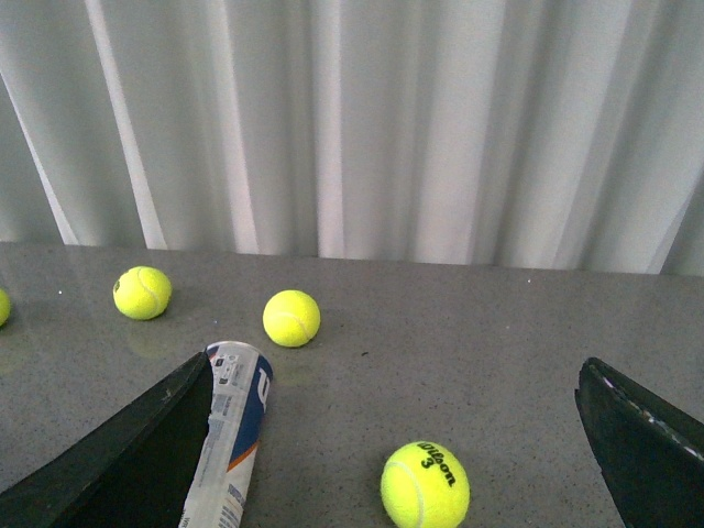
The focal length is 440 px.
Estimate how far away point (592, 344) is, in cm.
54.4
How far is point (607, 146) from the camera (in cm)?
62.6
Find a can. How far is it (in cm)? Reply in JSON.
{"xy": [231, 422], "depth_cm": 35.0}
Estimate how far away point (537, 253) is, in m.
0.71
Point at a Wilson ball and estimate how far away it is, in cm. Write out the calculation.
Pixel: (426, 484)
Edges: (380, 484), (469, 484)
Apparent size = 469 - 380 = 89 px
Actual size ≈ 6.6 cm
Distance = focal length * actual size / apparent size = 440 * 6.6 / 89 = 32.6 cm
